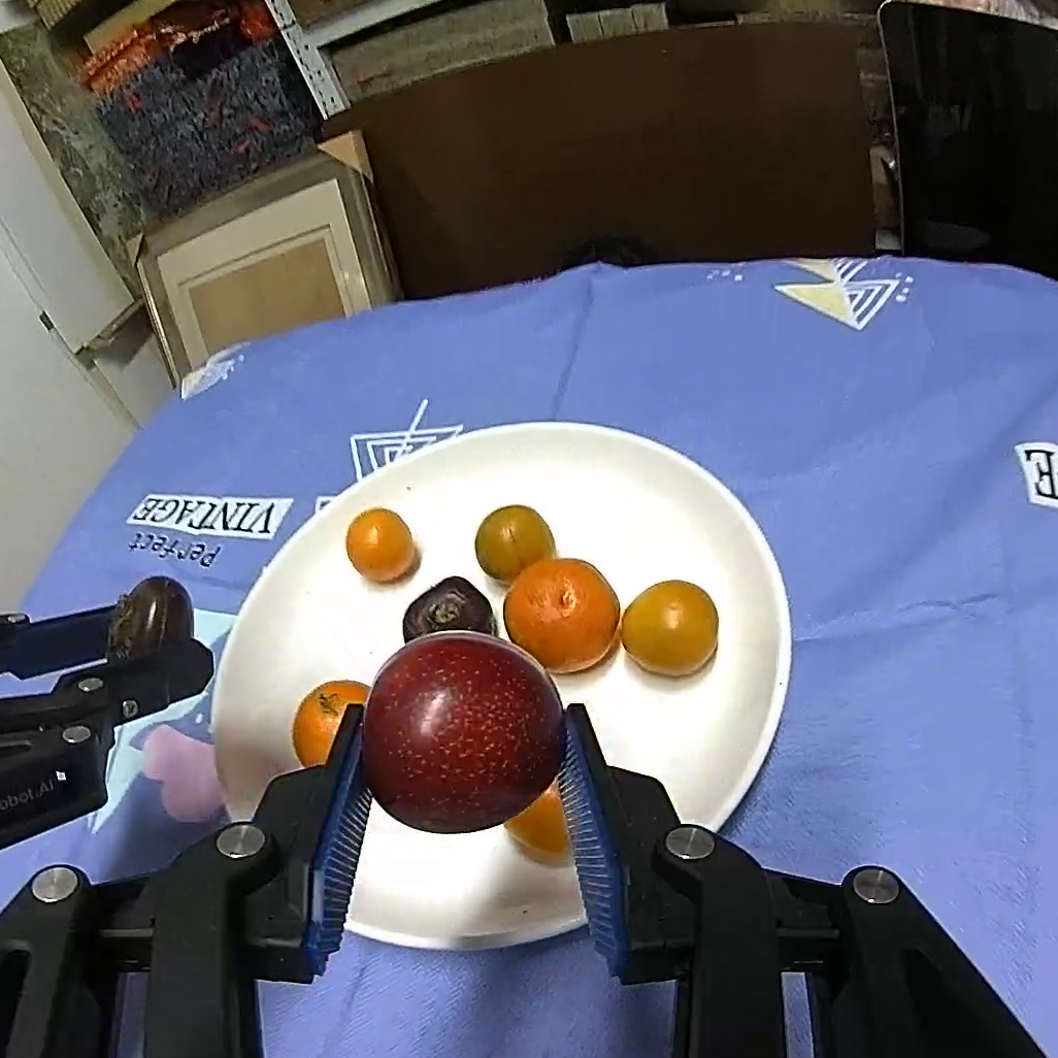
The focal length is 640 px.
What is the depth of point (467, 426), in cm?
40.6
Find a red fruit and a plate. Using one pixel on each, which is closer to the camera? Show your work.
Red fruit: pixel (461, 727), depth ≈ 9.9 cm
Plate: pixel (627, 504), depth ≈ 29.9 cm
Depths: 9.9 < 29.9
Closer: red fruit
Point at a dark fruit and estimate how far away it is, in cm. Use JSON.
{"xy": [152, 616], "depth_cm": 18.4}
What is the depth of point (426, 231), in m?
1.011
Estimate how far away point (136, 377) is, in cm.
133.2
